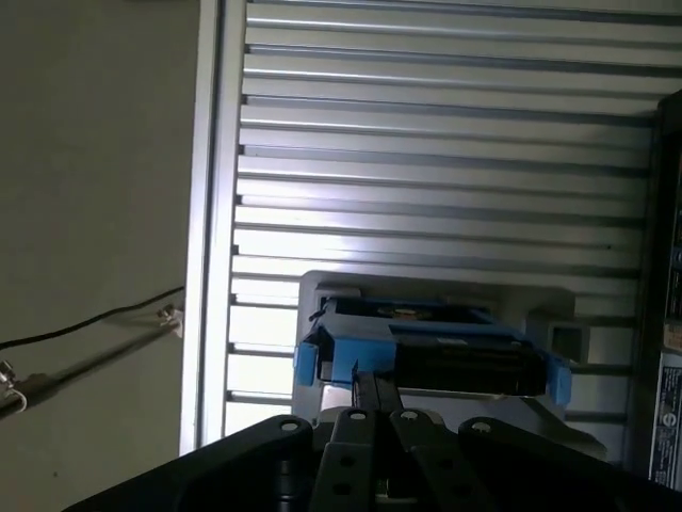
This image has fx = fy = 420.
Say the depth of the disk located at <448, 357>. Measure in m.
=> The disk located at <448, 357> sits about 0.178 metres away.
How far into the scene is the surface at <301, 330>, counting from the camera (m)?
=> Looks like 0.329 metres.
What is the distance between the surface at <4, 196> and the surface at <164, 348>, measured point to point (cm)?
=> Best guess: 61.7 centimetres.
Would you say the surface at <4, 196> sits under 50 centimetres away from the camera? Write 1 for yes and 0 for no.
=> 0
